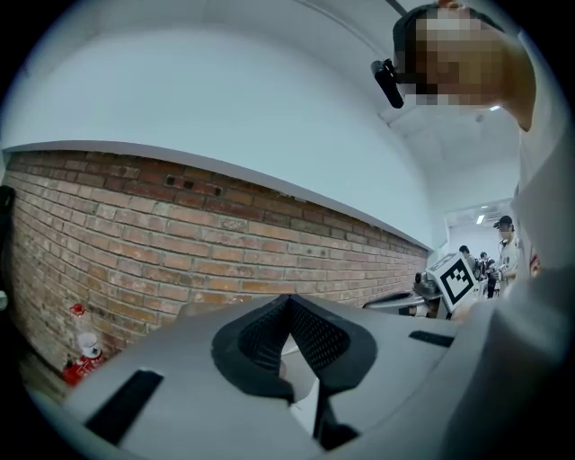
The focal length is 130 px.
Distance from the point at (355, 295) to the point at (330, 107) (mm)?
approx. 1212 millimeters

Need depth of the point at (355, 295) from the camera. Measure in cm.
approx. 76 centimeters

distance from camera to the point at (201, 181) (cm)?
approx. 47 centimeters

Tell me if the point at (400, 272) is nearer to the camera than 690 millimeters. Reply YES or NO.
NO

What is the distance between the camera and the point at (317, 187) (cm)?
approx. 53 centimeters

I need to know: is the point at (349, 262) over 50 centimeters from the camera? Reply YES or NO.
YES

